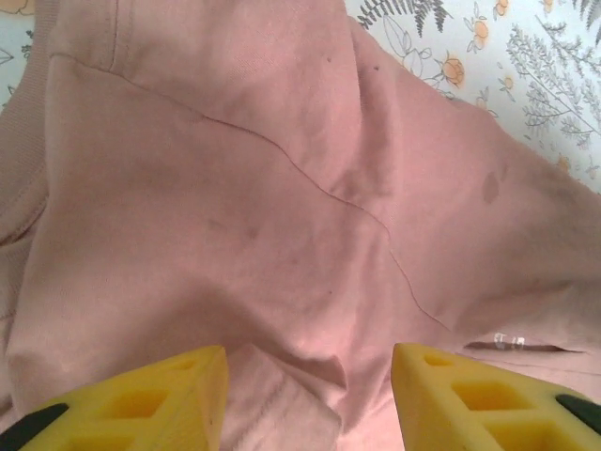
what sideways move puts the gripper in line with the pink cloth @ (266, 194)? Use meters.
Around 0.019 m left.

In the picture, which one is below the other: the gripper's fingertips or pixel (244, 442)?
In the picture, pixel (244, 442) is below the gripper's fingertips.

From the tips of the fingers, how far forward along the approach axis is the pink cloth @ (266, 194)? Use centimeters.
8.5 cm forward.

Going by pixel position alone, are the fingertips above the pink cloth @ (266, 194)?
No.

